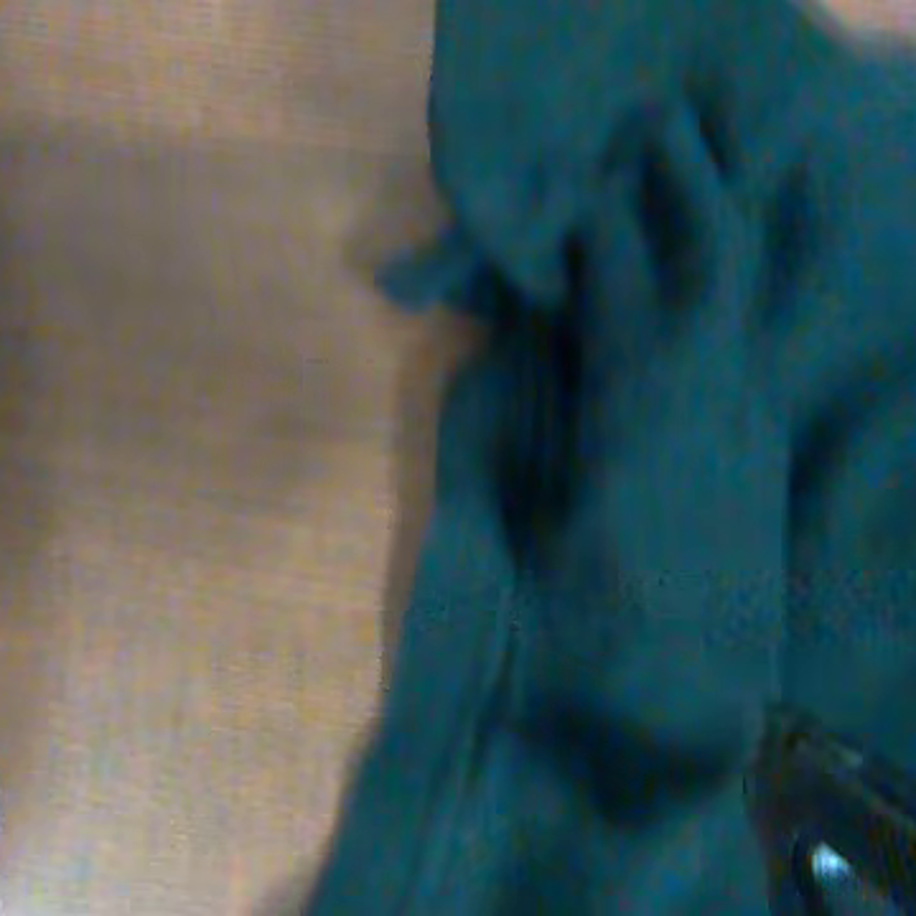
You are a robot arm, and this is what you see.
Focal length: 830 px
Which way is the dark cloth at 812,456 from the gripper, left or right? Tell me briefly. Relative to my fingers, the dark cloth at 812,456 is on my right.
